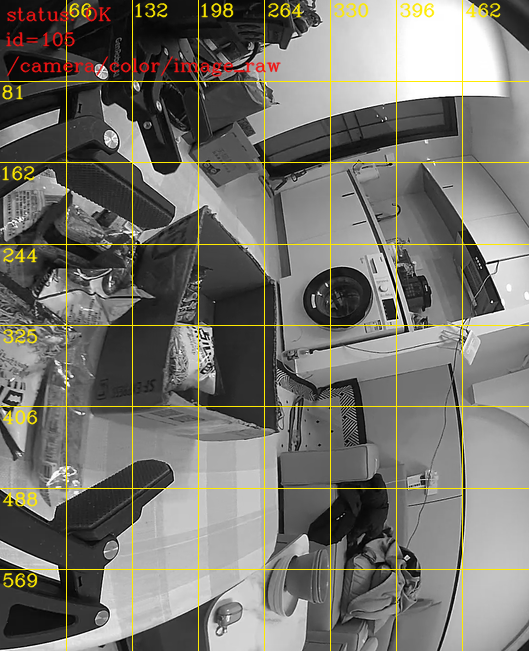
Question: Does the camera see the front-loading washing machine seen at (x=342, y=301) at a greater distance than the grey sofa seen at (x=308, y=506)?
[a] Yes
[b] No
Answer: [a]

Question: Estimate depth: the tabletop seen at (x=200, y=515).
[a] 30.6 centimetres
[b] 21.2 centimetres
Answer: [a]

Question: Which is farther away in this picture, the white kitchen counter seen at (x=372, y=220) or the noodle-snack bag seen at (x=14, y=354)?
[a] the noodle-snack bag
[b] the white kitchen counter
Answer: [b]

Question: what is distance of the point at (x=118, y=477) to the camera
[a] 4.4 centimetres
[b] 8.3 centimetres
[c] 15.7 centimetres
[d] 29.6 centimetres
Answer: [b]

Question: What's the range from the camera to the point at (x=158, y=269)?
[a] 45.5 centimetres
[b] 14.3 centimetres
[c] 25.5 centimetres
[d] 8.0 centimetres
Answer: [c]

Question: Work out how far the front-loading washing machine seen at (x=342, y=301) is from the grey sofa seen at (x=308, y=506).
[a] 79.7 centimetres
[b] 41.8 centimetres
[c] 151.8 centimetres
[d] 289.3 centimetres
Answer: [c]

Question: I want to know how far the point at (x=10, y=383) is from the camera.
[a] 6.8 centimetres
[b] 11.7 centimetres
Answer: [b]

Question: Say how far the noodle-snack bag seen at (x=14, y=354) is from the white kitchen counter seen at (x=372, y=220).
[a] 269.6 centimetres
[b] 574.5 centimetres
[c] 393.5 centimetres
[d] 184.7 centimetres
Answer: [a]

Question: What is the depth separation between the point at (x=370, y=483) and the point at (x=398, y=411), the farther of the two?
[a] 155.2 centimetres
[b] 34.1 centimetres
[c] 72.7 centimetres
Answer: [c]

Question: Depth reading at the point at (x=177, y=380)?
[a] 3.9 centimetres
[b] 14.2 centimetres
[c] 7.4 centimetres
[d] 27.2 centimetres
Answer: [d]

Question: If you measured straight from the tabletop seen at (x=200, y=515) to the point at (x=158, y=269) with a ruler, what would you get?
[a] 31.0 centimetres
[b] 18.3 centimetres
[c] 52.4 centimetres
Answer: [a]

